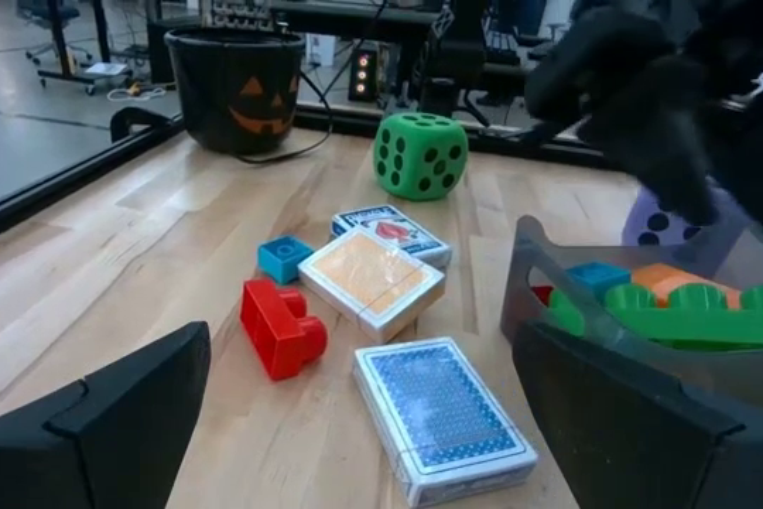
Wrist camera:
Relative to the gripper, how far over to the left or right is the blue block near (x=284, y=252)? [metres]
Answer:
0.044 left
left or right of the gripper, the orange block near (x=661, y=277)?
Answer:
right
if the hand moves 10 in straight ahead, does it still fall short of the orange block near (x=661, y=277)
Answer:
No.
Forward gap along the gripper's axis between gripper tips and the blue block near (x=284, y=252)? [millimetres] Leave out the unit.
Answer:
256
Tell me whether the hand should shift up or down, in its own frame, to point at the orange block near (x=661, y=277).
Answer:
down
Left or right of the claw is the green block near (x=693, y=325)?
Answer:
right
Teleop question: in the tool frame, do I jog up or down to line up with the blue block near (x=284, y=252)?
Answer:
down
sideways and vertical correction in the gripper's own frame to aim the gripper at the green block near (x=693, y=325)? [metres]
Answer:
0.190 right, 0.063 down
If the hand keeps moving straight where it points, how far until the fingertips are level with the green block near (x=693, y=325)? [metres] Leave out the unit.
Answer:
0.123
